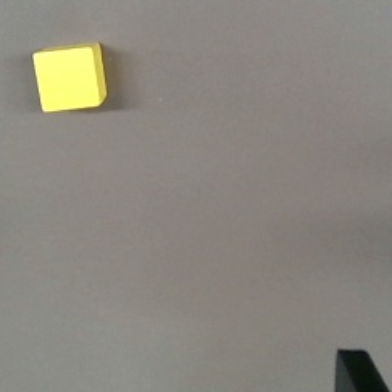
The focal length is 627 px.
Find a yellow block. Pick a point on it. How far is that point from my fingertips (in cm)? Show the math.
Where the fingertips would meet: at (157, 365), depth ≈ 16.4 cm
Yellow block: at (70, 80), depth ≈ 51.8 cm
Forward = object depth − fingertip depth = 51.8 − 16.4 = 35.4 cm
Right of the fingertips ≈ -9.6 cm
Down from the fingertips ≈ -10.8 cm
Distance = √(forward² + right² + down²) = √(35.4² + (-9.6)² + (-10.8)²) = 38.2 cm
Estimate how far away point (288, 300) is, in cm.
61.0
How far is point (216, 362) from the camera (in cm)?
62.7
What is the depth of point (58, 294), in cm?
61.1
